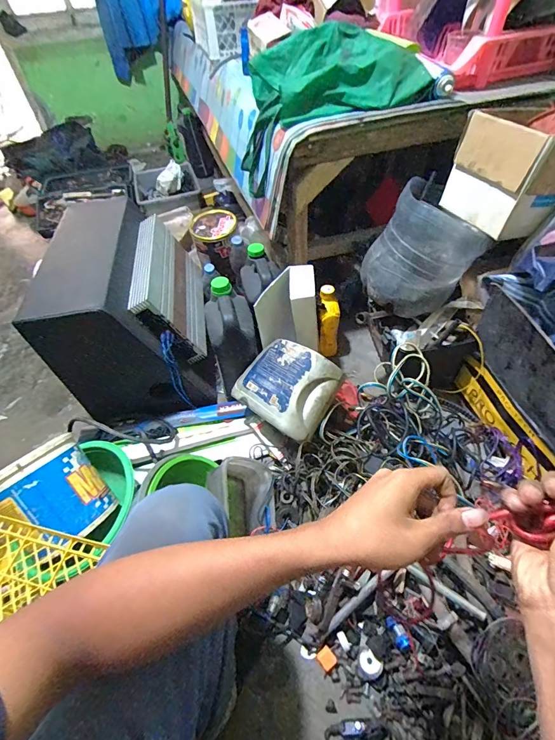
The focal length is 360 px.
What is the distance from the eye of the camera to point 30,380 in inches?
45.67

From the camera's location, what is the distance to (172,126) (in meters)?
2.071

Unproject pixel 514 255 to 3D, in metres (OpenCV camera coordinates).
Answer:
(0.526, -0.254, 0.793)

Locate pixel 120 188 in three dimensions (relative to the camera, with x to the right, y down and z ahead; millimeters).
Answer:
(-777, -900, 1775)

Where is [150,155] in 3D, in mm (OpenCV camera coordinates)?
(-817, -1374, 2293)

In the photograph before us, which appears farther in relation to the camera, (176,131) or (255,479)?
(176,131)

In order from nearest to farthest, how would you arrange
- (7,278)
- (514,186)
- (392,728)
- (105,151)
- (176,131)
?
(392,728) → (514,186) → (7,278) → (176,131) → (105,151)

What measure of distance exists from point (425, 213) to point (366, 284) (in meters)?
0.222

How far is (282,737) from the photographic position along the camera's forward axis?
23.52 inches

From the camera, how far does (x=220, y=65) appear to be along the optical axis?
124.9cm

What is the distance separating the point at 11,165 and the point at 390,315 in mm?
2358

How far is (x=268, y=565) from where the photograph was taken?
0.305 meters

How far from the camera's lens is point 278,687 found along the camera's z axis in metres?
0.640

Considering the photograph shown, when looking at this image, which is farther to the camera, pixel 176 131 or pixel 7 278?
pixel 176 131

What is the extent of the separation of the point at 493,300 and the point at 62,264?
103.5 centimetres

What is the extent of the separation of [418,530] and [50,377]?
1.186 metres

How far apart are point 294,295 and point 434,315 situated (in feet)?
1.281

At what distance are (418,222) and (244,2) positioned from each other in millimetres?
1047

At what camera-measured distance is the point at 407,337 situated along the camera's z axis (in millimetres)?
948

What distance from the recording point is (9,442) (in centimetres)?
100.0

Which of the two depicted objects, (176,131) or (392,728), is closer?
(392,728)

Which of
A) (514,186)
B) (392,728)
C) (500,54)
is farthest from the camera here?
(500,54)

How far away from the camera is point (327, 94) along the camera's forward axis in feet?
2.547
